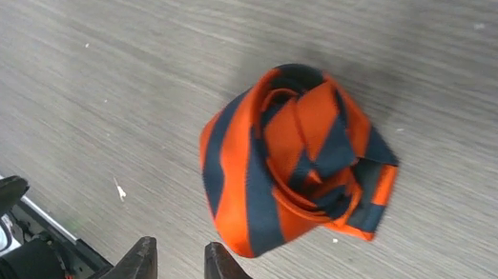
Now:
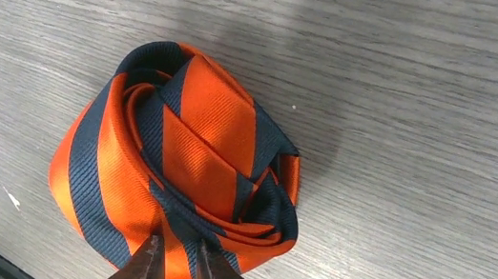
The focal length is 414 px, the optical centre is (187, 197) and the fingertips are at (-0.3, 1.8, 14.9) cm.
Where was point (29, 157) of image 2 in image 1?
[151, 155]
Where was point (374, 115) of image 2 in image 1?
[460, 139]
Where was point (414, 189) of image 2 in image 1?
[484, 196]
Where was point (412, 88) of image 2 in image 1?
[492, 122]
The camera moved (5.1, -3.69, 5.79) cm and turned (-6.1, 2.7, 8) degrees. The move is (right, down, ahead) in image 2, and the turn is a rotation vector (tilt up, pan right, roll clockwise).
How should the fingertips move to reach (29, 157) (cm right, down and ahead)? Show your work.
Same point in image 1: (151, 155)
Lens distortion: small
Without the rotation = (151, 155) rotated by (6.1, -2.7, -8) degrees = (122, 117)
Shift in x = 122 - 29 = 93 px
Pixels from centre = 122 - 187 = -65 px
Depth = (focal length · move right - pixels from centre · move ahead) / shift = (414 · 5.1 - (-65) · 5.79) / 93 = (2111.4 - (-376.35)) / 93 = 2487.75 / 93 = 26.8 cm
Right of the camera = (x - centre x) · depth / focal length = (29 - 187) · 26.8 / 414 = -10.2 cm
Down from the camera = (y - centre y) · depth / focal length = (157 - 197) · 26.8 / 414 = -2.6 cm
From the fingertips = (right, down, depth) - fingertips = (-10.2, -2.6, 26.8) - (-0.3, 1.8, 14.9) = (-9.9, -4.4, 11.9) cm
Is that point where the fingertips would close? no
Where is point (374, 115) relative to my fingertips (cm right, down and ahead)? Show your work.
Same point in image 1: (460, 139)
Lens distortion: small
Without the rotation = (460, 139) rotated by (6.1, -2.7, -8) degrees = (426, 59)
Shift in y = 59 - 115 = -56 px
Pixels from centre = 59 - 197 = -138 px
Depth = (focal length · move down - pixels from centre · move ahead) / shift = (414 · (-3.69) - (-138) · 5.79) / (-56) = (-1527.66 - (-799.02)) / (-56) = -728.64 / (-56) = 13.0 cm
Right of the camera = (x - centre x) · depth / focal length = (374 - 187) · 13.0 / 414 = 5.9 cm
Down from the camera = (y - centre y) · depth / focal length = (115 - 197) · 13.0 / 414 = -2.6 cm
From the fingertips = (right, down, depth) - fingertips = (5.9, -2.6, 13.0) - (-0.3, 1.8, 14.9) = (6.2, -4.4, -1.9) cm
Is that point where the fingertips would close? no
